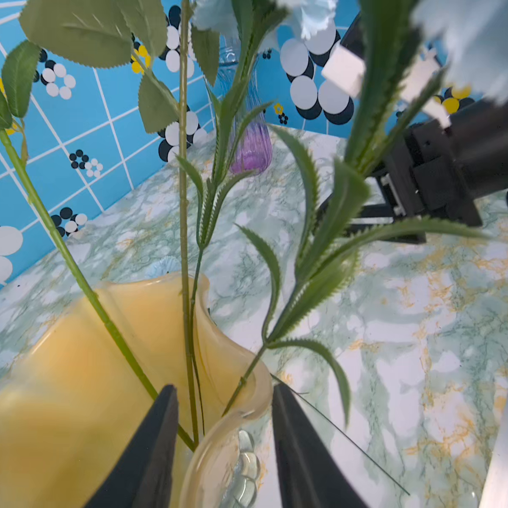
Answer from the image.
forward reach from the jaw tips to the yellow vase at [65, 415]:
4.7 cm
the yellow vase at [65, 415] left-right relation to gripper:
left
